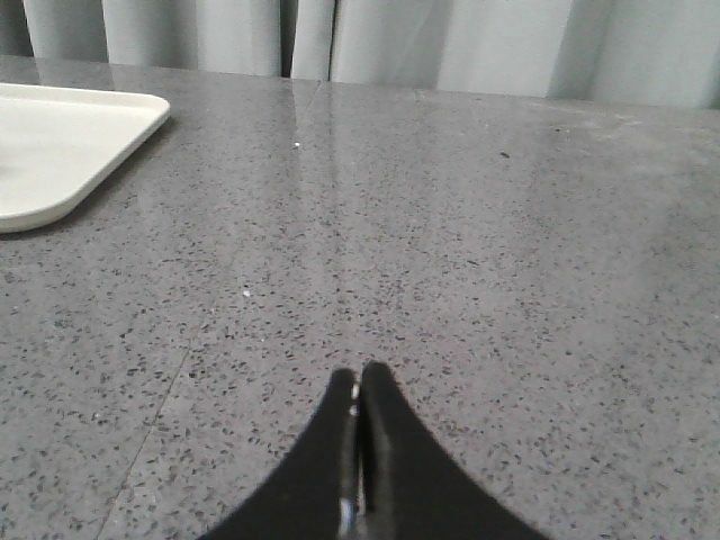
i need the depth for the plate @ x=68, y=147
In centimeters, please.
38.0
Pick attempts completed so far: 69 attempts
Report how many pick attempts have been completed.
69 attempts
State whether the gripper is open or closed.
Closed
Estimate how far from the lens pixel x=134, y=151 is. In centimeters, please.
38.7
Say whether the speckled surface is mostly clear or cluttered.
Mostly clear
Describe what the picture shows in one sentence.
A dark gripper points out over a speckled grey surface, with part of an off-white plate or tray at the left edge and a pale, vertically ridged backdrop behind.
For this image, is pixel x=333, y=208 less than 67 centimeters away from the camera? Answer yes or no.
yes
